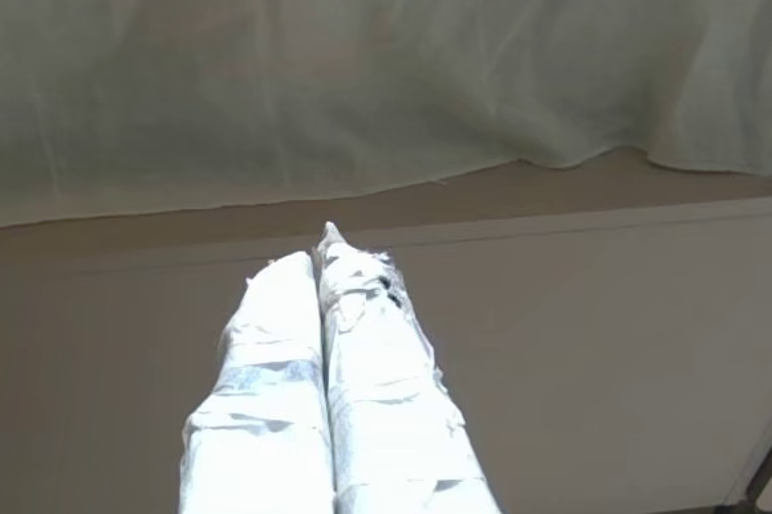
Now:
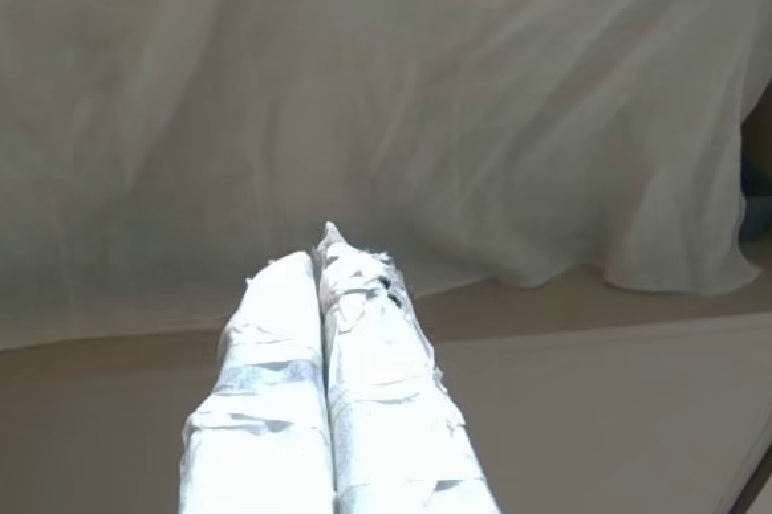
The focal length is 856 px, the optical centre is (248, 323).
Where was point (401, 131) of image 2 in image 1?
out of view
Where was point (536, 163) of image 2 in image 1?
[573, 22]
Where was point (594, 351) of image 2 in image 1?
[639, 236]
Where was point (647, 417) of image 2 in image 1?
[694, 319]
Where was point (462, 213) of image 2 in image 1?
[490, 80]
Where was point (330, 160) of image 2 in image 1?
[343, 14]
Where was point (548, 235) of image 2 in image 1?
[585, 108]
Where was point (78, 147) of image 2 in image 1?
out of view
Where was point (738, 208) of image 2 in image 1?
out of view
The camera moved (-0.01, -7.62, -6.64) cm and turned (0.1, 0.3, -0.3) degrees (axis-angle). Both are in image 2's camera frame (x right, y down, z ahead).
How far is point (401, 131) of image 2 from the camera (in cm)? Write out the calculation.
Same point in image 1: out of view, so can't triangulate
Depth: about 58.6 cm
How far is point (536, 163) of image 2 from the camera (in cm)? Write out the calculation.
Same point in image 1: (573, 22)
Lens distortion: small
With the camera's turn undone = (573, 22) rotated by (-0.1, -0.3, 0.3) degrees = (569, 26)
Disparity in y = 26 - 163 = -137 px
Pixels from centre = 26 - 323 = -297 px
Depth = (focal length * move down - pixels from centre * move ahead) / disparity = (856 * (-7.62) - (-297) * (-6.64)) / (-137) = (-6522.72 - 1972.08) / (-137) = -8494.8 / (-137) = 62.0 cm
